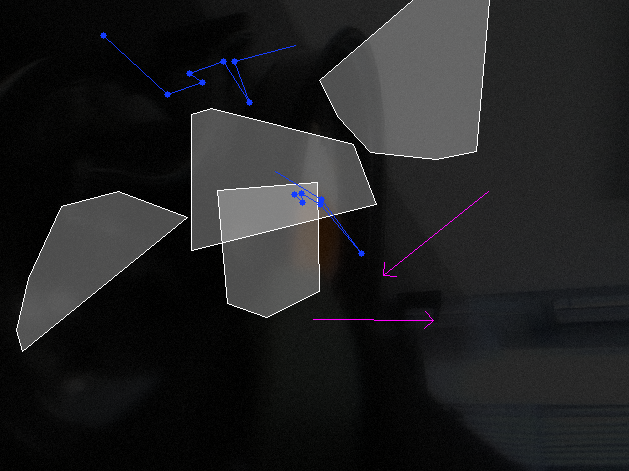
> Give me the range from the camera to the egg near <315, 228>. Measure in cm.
29.4
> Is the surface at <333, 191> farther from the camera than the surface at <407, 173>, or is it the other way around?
surface at <407, 173>
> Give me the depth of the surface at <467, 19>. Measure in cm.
50.8
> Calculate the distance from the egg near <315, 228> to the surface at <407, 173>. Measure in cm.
49.7
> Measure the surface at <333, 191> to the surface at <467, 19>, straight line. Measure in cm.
25.6
